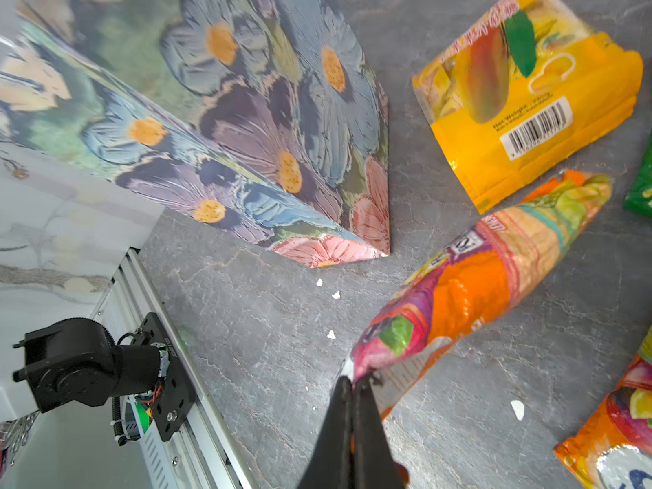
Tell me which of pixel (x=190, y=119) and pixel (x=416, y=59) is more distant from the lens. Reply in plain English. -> Pixel (x=416, y=59), it's more distant.
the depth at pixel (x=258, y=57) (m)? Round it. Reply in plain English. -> Roughly 0.16 m from the viewpoint.
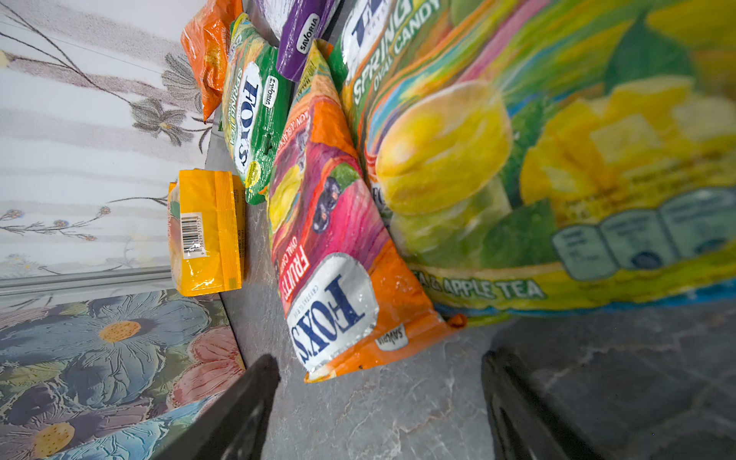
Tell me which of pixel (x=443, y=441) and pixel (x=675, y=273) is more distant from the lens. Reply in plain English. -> Pixel (x=443, y=441), it's more distant.
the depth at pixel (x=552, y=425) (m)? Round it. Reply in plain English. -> Roughly 0.07 m from the viewpoint.
